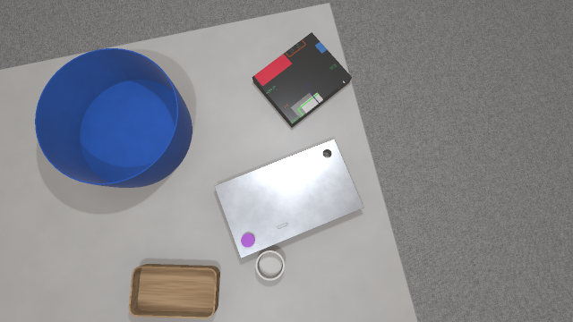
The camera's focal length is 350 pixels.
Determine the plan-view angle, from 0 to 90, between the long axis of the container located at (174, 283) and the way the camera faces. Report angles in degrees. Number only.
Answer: 88
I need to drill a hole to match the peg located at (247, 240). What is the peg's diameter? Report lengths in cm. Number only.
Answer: 2.1
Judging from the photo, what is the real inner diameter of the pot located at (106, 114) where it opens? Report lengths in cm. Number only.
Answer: 19.4
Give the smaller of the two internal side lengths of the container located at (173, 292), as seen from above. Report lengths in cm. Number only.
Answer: 6.6
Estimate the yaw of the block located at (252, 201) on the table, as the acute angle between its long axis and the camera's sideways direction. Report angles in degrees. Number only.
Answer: 22
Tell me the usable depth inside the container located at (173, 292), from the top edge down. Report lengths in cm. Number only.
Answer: 2.6
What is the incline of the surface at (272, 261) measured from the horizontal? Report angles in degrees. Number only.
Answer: 0
